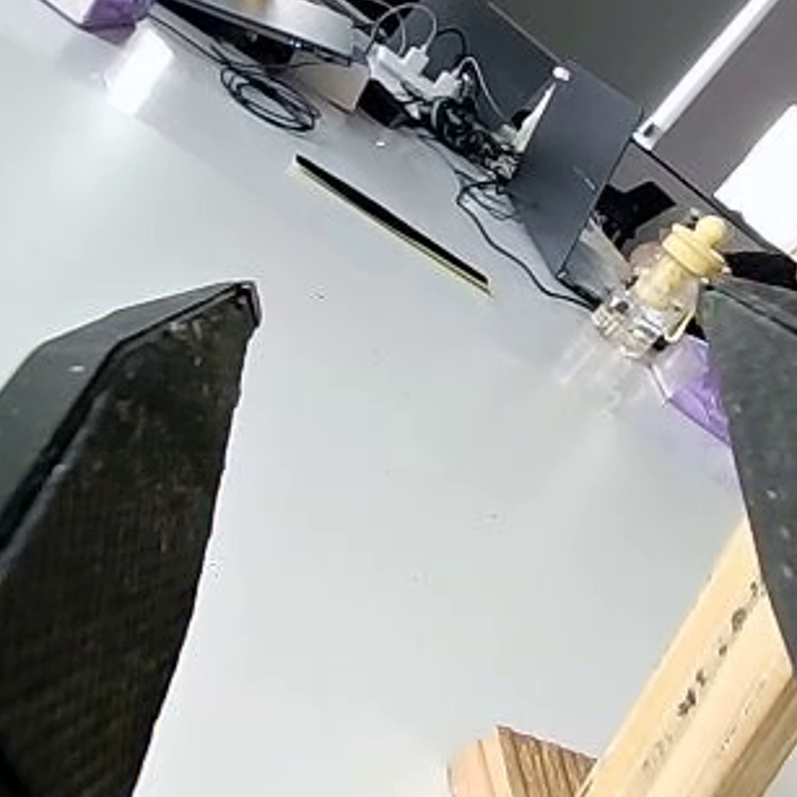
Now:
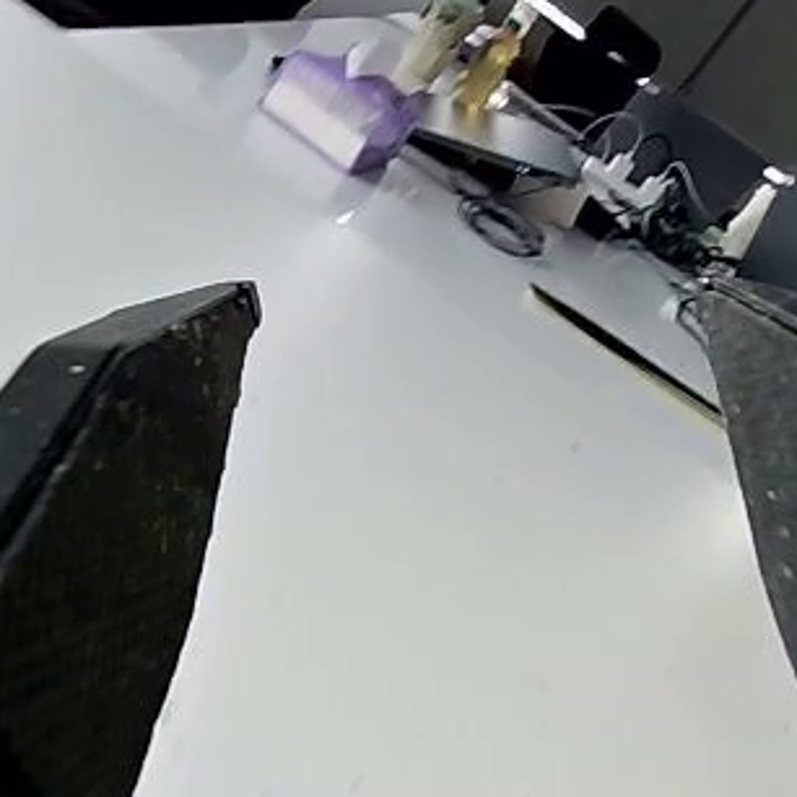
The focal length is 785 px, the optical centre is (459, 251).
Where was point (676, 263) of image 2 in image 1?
[465, 154]
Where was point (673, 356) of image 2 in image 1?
[450, 234]
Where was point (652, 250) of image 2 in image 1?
[441, 140]
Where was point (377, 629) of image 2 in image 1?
hidden
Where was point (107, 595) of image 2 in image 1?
on the gripper
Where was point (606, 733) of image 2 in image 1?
[307, 539]
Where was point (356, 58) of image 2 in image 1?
out of view
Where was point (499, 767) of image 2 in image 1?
hidden
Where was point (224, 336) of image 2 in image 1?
on the gripper
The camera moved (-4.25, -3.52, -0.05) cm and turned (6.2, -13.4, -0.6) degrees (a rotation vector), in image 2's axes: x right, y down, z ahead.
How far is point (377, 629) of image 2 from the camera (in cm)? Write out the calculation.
Same point in image 1: hidden, so can't triangulate
Estimated depth ≈ 25.9 cm
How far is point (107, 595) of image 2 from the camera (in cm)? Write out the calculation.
Same point in image 1: it moves with the camera, so can't triangulate
Estimated depth ≈ 6.4 cm
